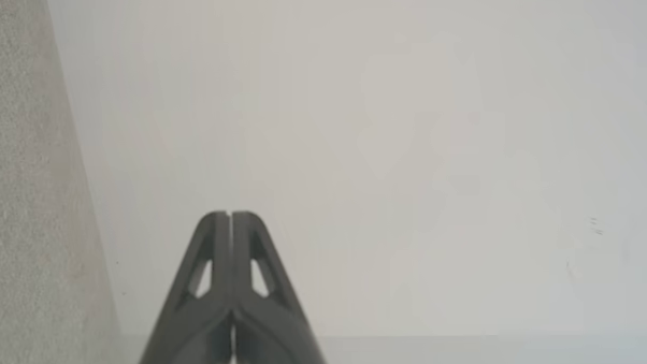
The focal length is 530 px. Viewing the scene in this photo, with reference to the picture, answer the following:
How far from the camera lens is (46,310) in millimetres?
322

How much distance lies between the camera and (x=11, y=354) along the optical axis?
267 mm

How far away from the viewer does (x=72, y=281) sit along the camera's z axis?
379 millimetres

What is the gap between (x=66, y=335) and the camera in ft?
1.178

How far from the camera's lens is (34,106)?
1.032 feet

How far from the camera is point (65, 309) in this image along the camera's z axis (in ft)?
1.186
